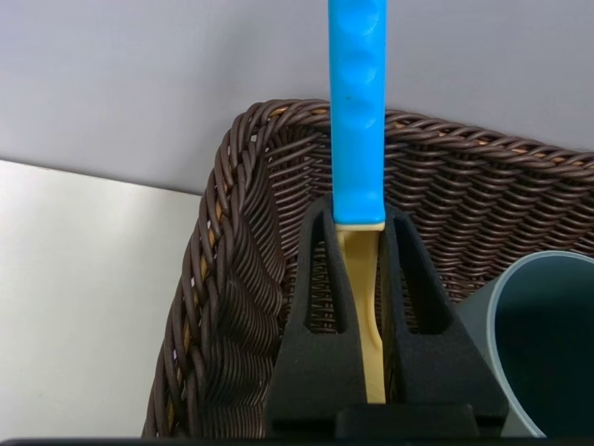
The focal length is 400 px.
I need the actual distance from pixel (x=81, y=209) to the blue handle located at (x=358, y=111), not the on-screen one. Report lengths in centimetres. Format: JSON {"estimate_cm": 23.1}
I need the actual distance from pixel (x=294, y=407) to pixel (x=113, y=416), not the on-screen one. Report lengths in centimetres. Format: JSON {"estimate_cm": 18.6}
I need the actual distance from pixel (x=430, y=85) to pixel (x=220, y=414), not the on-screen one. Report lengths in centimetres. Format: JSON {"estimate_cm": 16.0}
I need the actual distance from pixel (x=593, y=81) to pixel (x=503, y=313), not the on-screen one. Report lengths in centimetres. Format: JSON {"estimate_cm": 10.9}
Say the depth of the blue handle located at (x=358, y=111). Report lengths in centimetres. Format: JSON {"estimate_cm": 10.0}
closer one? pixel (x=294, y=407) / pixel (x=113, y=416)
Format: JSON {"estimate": "pixel (x=294, y=407)"}
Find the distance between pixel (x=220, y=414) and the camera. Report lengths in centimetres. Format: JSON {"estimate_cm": 14.7}
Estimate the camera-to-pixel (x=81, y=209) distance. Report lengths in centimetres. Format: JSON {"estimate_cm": 27.0}
